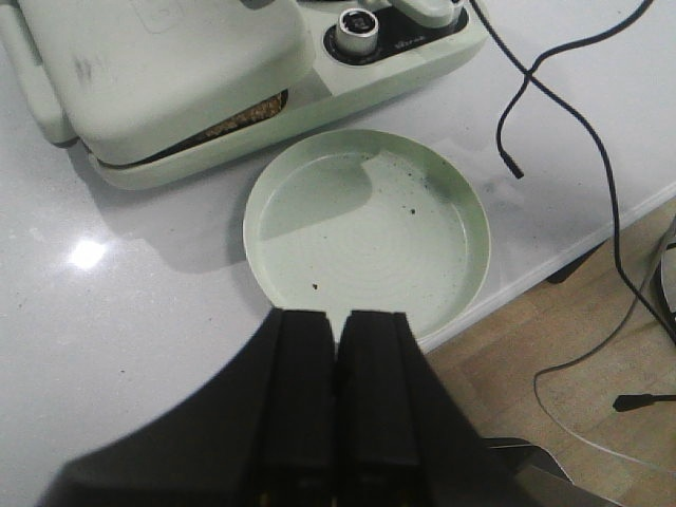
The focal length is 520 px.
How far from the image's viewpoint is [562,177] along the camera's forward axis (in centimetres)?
45.5

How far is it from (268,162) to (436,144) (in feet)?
0.486

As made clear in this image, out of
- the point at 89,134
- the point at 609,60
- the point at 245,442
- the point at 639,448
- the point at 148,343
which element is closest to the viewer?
the point at 245,442

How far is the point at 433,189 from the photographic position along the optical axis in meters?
0.428

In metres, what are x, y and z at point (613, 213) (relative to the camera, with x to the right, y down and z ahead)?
(0.231, -0.015, 0.443)

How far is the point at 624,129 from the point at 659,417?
900 mm

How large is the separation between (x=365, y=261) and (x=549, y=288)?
94.8 cm

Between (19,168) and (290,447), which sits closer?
(290,447)

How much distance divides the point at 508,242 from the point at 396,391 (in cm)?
35.8

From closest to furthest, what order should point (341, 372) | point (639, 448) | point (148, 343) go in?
1. point (341, 372)
2. point (148, 343)
3. point (639, 448)

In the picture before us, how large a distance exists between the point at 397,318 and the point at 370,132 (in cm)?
33.3

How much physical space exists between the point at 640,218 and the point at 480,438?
44.4 centimetres

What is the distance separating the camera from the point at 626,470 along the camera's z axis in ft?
3.465

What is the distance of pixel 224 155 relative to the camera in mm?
383

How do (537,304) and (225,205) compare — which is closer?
(225,205)

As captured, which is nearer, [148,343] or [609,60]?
[148,343]

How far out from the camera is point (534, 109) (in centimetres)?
48.7

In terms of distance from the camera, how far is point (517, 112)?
1.588 ft

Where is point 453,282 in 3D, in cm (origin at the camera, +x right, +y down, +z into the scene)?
(8.6, 3.8, 39.1)

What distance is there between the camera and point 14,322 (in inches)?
13.82

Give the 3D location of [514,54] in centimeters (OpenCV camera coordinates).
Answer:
(17.4, -17.5, 51.7)

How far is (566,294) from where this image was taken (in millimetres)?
1209

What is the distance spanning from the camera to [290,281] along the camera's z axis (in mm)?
378
